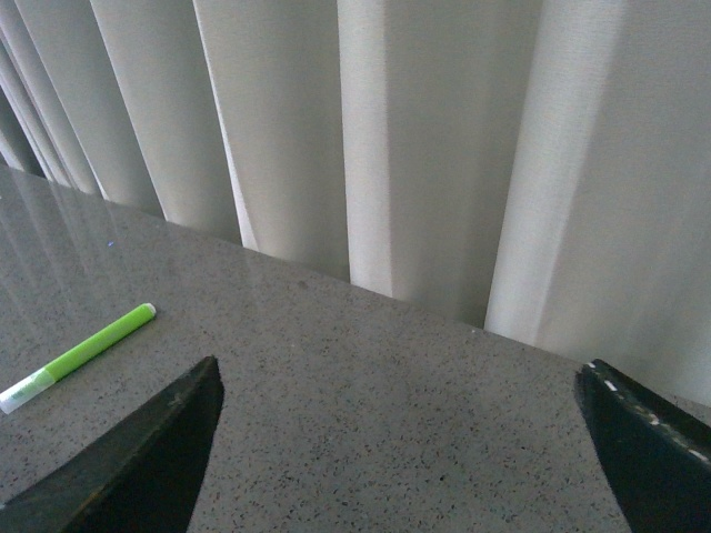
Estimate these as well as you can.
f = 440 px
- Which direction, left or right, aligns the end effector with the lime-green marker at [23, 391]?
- Left!
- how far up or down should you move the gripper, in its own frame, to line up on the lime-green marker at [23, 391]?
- It's 18.1 centimeters down.
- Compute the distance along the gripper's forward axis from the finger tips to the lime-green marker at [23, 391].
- Something like 17.1 centimeters.
